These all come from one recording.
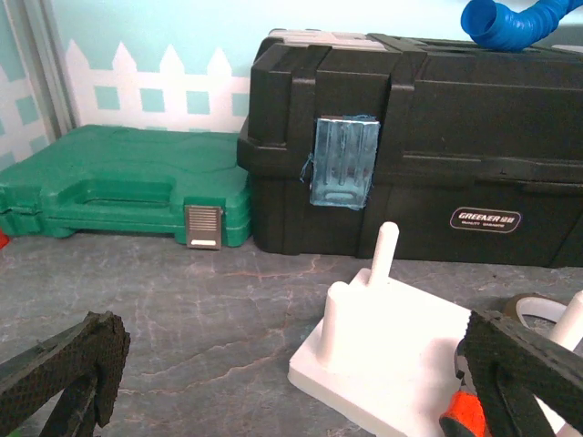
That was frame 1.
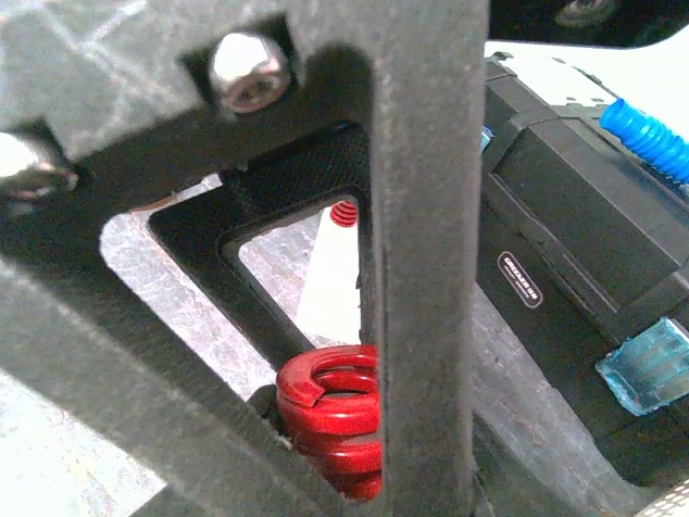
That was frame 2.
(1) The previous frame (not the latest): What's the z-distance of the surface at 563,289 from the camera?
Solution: ~0.319 m
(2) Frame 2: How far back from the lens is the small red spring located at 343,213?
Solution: ~0.432 m
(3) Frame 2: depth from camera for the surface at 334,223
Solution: ~0.440 m
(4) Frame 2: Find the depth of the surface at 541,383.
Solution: ~0.395 m
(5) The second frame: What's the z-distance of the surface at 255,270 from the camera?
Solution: ~0.389 m
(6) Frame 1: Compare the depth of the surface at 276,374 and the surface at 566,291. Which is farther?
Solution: the surface at 566,291
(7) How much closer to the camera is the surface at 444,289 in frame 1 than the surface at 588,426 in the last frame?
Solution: 0.055 m
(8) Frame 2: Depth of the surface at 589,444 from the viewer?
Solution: ~0.365 m
